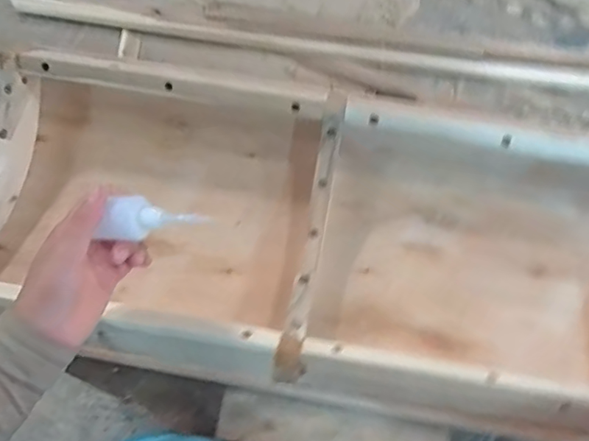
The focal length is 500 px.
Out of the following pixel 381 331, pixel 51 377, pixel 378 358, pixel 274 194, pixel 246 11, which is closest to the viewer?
pixel 51 377

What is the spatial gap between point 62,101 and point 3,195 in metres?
0.120

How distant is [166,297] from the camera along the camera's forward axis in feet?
1.671

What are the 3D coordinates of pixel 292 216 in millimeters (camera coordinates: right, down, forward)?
(-2, -4, 551)

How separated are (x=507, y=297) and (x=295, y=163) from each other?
0.266 meters

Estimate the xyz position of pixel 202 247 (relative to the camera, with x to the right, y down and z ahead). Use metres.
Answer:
(-0.100, 0.030, 0.546)

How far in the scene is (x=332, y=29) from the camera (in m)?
0.625

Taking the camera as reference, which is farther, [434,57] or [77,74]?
[434,57]

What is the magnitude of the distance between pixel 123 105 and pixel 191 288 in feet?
0.694

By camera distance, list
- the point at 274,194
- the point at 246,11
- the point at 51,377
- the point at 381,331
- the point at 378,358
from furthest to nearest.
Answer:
the point at 246,11 → the point at 274,194 → the point at 381,331 → the point at 378,358 → the point at 51,377

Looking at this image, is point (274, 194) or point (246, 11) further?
point (246, 11)

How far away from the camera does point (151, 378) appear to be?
1.747 feet

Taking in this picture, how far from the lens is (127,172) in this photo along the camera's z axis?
572 millimetres

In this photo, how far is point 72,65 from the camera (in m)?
0.516

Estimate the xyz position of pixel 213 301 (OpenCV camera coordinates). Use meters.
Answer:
(-0.082, 0.083, 0.515)

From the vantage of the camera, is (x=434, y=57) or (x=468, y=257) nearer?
(x=468, y=257)

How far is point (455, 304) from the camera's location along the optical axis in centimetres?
51.3

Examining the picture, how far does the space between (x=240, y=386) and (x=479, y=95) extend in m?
0.428

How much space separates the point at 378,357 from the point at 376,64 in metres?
0.360

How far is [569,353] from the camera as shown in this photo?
0.486 meters

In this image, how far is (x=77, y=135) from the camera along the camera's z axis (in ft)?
1.905

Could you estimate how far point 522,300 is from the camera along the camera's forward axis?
51.8 cm

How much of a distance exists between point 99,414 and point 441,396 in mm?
1163
